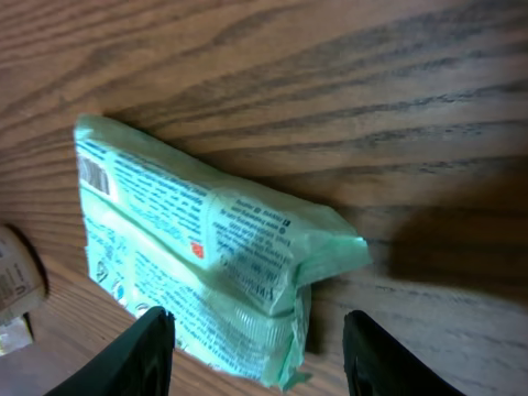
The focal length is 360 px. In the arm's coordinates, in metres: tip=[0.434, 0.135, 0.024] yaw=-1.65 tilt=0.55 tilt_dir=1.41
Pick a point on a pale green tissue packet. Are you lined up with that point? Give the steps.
Pale green tissue packet: pixel (211, 246)
Going straight down, the gripper lands at: (268, 324)
Error right in the picture ≈ -0.021 m
Error up in the picture ≈ 0.016 m
Picture right, in the arm's axes = (cos(yaw), sin(yaw)) = (cos(-1.65), sin(-1.65)) = (-0.079, -0.997)
Picture up, in the arm's axes = (-sin(yaw), cos(yaw)) = (0.997, -0.079)
Move = error right · picture right + error up · picture up = -0.021 · (-0.079, -0.997) + 0.016 · (0.997, -0.079) = (0.018, 0.020) m
Goal = tip + move = (0.434, 0.135) + (0.018, 0.020) = (0.452, 0.155) m
Length of the move = √(0.018² + 0.020²) = 0.027 m
Lined up (within 0.02 m)? 0.027 ≥ 0.02, so no
